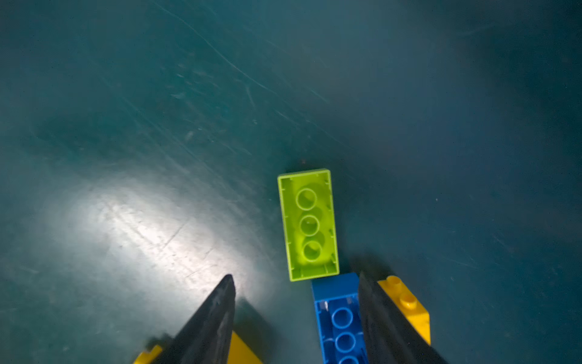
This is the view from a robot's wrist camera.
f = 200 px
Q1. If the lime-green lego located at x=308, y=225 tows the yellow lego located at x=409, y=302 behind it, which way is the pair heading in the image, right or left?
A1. left

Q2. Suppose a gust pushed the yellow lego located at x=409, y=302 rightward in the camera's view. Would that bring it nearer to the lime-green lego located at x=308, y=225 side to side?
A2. no

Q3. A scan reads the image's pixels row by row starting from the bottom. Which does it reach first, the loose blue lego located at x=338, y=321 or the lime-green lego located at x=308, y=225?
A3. the loose blue lego

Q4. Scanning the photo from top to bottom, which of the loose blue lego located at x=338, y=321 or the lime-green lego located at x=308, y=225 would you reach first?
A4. the lime-green lego

